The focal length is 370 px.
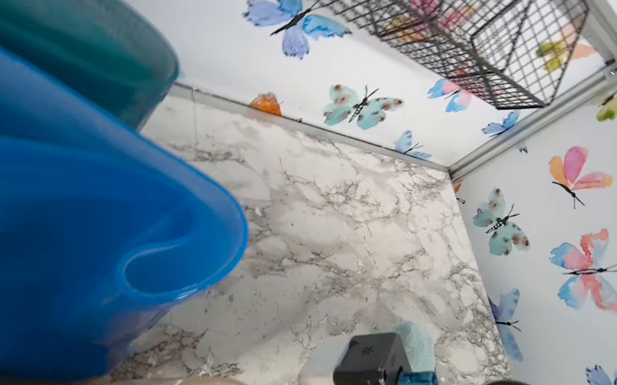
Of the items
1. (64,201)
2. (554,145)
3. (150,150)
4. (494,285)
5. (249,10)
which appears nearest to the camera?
(150,150)

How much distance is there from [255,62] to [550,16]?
436mm

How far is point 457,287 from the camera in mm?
713

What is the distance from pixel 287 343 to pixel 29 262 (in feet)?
1.02

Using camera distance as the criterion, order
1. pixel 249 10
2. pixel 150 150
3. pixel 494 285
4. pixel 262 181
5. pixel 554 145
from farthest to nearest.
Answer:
pixel 494 285, pixel 554 145, pixel 262 181, pixel 249 10, pixel 150 150

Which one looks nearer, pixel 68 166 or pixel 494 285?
pixel 68 166

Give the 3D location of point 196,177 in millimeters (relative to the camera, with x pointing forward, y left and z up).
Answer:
(159, 45, 5)

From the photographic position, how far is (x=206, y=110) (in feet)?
1.78

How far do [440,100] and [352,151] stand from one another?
0.18 meters

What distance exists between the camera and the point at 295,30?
0.51m

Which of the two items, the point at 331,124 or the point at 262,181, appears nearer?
the point at 262,181

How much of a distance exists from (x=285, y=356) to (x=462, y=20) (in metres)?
0.47

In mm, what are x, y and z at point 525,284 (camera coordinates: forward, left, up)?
(751, -467, -185)

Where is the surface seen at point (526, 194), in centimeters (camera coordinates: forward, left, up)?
(77.2, -48.0, -0.5)

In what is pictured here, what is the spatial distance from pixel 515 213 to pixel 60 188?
2.753 feet

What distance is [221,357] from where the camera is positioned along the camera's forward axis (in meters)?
0.41

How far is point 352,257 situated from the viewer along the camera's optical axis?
1.919 ft

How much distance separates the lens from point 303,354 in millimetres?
466

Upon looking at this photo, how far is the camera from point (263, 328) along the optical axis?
0.45 m

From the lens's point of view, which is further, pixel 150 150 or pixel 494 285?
pixel 494 285

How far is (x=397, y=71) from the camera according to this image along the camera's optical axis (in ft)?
1.96

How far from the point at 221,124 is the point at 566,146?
0.67 metres

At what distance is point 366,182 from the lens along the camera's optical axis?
680mm
